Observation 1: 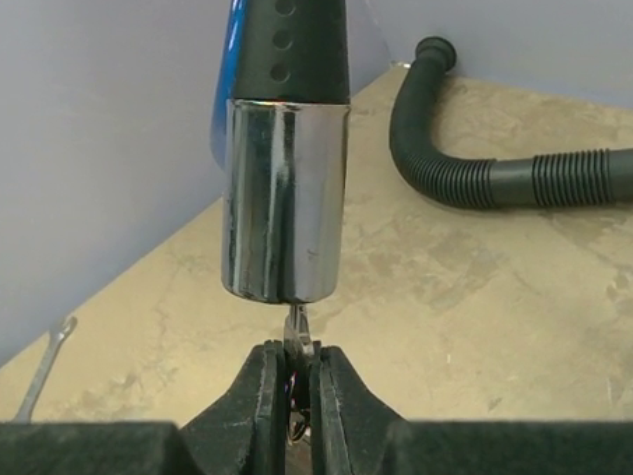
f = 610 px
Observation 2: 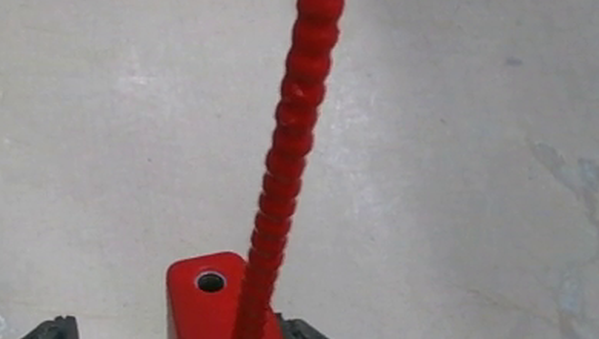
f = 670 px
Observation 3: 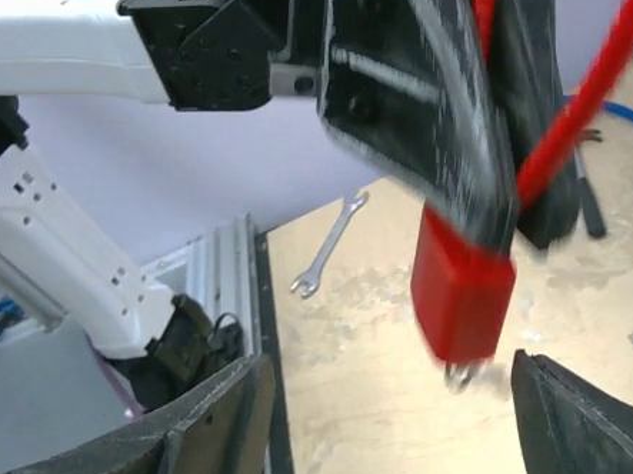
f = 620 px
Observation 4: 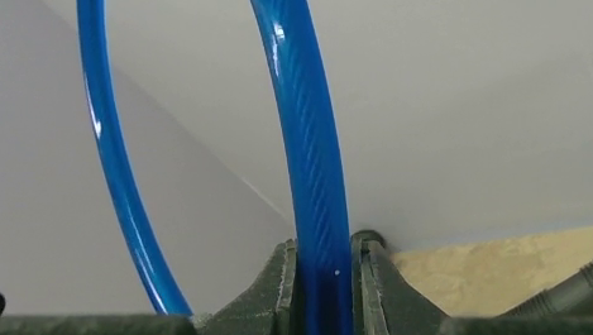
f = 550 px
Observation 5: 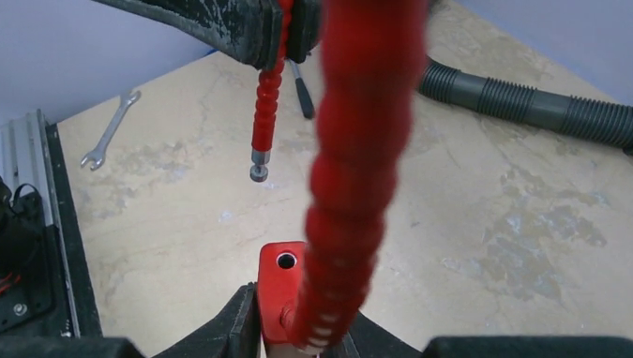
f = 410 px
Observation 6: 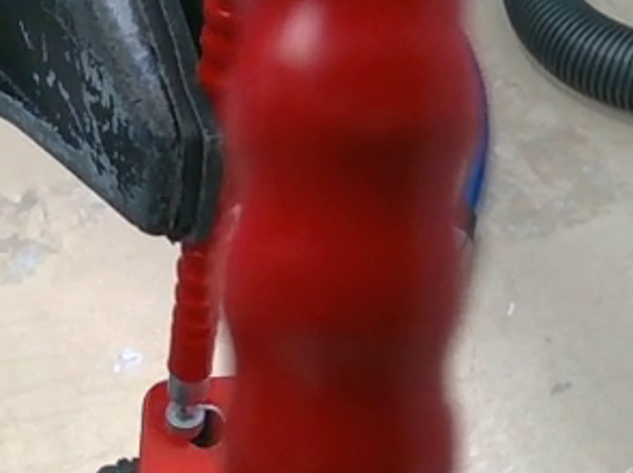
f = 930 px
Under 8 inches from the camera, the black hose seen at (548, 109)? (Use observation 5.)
no

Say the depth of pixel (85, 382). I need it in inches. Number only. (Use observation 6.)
20.4

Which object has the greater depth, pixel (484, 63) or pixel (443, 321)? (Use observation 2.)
pixel (484, 63)

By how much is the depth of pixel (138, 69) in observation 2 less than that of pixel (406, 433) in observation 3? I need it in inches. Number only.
6.6

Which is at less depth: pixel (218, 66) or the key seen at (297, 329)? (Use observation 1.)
key seen at (297, 329)

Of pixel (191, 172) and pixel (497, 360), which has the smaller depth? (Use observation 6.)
pixel (191, 172)

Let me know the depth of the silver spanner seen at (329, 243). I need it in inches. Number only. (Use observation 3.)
30.6

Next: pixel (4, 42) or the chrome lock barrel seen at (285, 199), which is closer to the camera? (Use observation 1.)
chrome lock barrel seen at (285, 199)

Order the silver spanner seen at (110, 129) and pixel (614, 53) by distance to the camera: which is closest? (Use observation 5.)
pixel (614, 53)

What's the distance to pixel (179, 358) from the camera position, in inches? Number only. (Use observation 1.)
23.7

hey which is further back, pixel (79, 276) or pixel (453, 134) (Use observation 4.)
pixel (79, 276)

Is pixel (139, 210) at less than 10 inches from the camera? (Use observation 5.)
no

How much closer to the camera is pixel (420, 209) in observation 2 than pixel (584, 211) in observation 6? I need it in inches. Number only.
6.5

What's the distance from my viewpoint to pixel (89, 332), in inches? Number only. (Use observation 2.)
13.0

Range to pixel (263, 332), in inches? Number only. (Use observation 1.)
22.8

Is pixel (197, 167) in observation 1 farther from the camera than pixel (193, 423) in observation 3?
yes

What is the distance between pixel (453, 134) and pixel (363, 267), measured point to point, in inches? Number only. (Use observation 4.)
19.4

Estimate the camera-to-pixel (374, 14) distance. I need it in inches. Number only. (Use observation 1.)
33.9

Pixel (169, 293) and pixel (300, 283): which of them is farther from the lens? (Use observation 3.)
pixel (300, 283)

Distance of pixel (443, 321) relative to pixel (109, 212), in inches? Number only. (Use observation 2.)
7.4

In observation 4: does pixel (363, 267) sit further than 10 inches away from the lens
no

